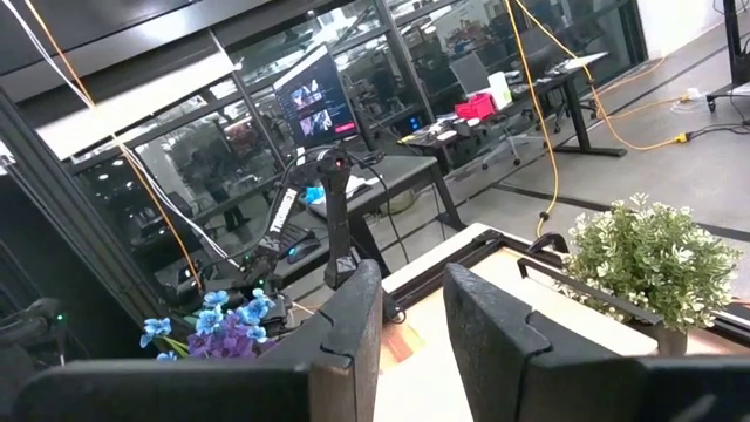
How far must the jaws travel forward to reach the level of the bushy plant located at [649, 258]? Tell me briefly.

295mm from the fingertips.

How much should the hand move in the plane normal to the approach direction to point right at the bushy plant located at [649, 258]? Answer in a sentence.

You'd move 300mm to the right and 149mm down.

